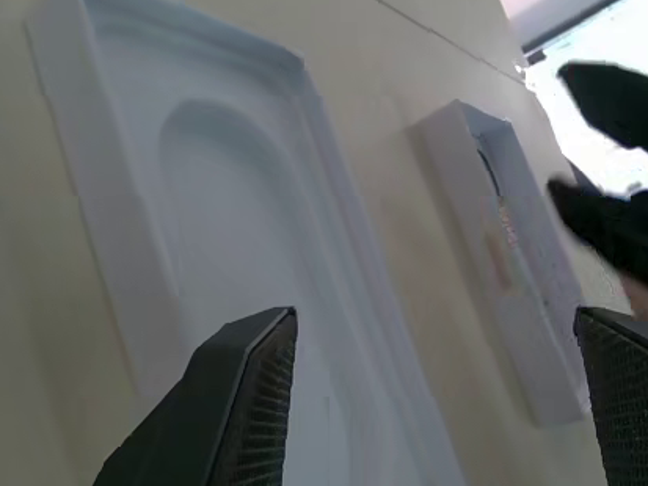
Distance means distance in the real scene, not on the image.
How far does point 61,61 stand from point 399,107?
0.753 feet

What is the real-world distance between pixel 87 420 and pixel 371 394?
0.10 metres

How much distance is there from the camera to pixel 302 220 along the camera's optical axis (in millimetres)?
225

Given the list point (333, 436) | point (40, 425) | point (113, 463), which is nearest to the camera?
point (113, 463)

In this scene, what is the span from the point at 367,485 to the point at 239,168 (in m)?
0.12

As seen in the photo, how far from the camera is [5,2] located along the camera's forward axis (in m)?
0.17

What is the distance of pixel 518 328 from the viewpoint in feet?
1.13

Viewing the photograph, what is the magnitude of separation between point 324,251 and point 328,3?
0.18 meters

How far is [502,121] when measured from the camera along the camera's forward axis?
16.26 inches

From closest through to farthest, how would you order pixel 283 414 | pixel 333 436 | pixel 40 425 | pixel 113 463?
pixel 113 463 → pixel 283 414 → pixel 40 425 → pixel 333 436

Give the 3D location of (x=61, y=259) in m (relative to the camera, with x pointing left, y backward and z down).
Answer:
(0.061, -0.150, 0.004)

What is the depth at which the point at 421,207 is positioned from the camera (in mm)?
332

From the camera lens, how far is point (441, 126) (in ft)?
1.21

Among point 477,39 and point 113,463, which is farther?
point 477,39

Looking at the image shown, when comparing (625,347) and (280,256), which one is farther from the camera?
(280,256)

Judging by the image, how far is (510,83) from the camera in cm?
62.5

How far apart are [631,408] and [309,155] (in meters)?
0.17

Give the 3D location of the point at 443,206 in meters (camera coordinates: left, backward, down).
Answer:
(-0.069, -0.355, -0.021)

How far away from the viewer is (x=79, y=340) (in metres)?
0.14

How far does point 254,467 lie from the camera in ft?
0.24

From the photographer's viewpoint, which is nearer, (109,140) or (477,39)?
(109,140)

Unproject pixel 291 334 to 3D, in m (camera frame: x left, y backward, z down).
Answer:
(0.005, -0.104, 0.015)
